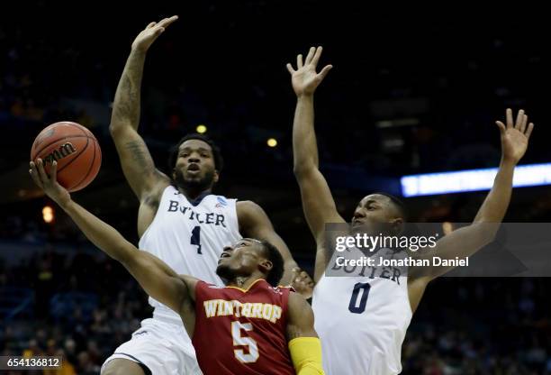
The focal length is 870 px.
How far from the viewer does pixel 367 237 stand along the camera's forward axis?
492 cm

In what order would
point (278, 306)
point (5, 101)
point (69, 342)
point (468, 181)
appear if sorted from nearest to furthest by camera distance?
point (278, 306) < point (69, 342) < point (5, 101) < point (468, 181)

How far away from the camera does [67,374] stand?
35.2ft

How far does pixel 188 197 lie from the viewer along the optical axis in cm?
554

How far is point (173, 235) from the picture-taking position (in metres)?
5.30

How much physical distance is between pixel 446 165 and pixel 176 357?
15779 millimetres

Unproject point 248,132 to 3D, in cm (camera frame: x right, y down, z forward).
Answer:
(-63, -127, 2006)

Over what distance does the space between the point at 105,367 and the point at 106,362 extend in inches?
1.5

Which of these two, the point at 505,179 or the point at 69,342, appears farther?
the point at 69,342

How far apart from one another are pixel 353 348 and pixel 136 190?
6.27ft

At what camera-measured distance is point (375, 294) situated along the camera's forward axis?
15.6 ft

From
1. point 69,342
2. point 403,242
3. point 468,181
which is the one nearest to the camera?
point 403,242

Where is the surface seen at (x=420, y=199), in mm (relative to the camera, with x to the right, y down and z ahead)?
(3586, 300, 21547)

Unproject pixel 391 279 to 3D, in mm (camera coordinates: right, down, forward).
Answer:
(637, 508, 4812)

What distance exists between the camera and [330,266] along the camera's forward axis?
15.9 ft

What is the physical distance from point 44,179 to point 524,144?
271 cm

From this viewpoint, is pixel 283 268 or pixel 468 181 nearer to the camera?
pixel 283 268

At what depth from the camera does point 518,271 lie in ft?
61.5

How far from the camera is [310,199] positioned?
486cm

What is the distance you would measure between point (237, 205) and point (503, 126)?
1.70 m

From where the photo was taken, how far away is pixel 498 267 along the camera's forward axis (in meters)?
17.4

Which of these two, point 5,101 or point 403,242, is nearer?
point 403,242

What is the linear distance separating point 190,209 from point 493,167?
1481 centimetres
